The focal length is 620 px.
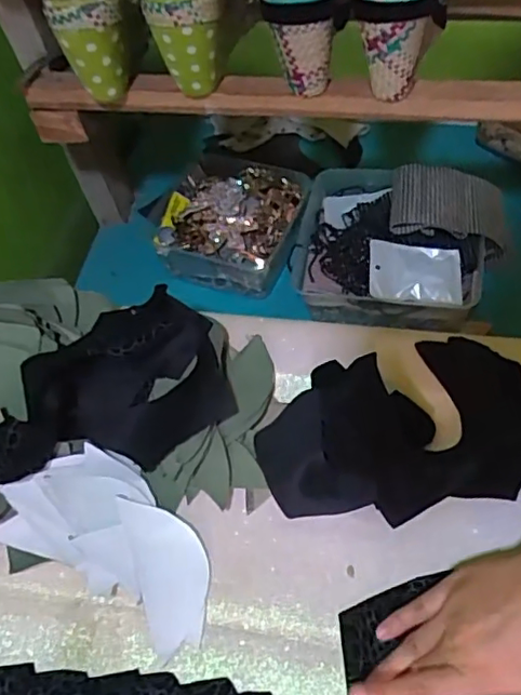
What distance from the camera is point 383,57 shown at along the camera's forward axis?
1.563 feet

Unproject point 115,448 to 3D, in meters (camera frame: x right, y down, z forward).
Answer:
(-0.109, 0.076, 0.483)

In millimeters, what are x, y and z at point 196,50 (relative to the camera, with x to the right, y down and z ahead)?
(-52, -245, 508)

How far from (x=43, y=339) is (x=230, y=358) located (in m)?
0.147

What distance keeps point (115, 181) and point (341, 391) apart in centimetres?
48.9

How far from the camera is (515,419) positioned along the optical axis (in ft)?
1.534

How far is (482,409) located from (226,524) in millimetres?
216

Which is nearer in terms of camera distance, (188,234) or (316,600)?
(316,600)

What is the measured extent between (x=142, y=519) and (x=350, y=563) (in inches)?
6.01

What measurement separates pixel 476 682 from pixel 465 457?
0.490 feet

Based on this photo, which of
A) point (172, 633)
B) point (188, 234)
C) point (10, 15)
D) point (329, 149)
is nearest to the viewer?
point (172, 633)

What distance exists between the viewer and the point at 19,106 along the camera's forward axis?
67.8 cm

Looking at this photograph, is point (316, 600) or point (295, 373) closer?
point (316, 600)

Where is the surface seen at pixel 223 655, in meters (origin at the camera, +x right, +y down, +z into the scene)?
(-0.024, 0.202, 0.420)

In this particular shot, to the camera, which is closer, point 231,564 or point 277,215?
point 231,564

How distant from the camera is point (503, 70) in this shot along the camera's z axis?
78.3 cm

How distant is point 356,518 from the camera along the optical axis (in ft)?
1.488

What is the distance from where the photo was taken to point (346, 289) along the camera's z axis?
0.663 metres

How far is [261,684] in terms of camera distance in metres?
0.408

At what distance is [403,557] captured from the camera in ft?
1.440

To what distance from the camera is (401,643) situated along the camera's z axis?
15.57 inches

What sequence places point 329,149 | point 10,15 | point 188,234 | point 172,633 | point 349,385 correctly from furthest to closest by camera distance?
point 329,149 > point 188,234 > point 10,15 > point 349,385 > point 172,633

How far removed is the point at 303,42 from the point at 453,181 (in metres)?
0.277
